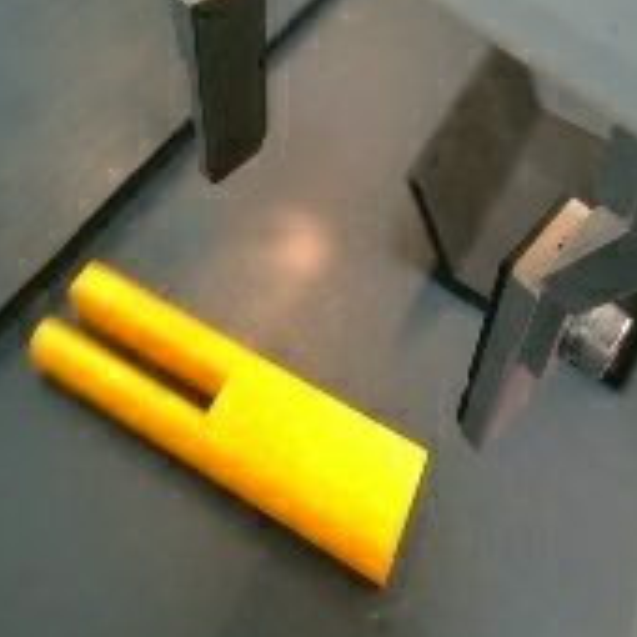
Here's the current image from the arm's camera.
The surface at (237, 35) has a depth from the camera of 0.147 meters.
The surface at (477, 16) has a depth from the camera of 0.069 meters.
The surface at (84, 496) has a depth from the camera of 0.207 meters.
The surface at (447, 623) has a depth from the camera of 0.190 meters.
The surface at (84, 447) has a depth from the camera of 0.217 meters.
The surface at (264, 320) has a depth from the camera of 0.253 meters.
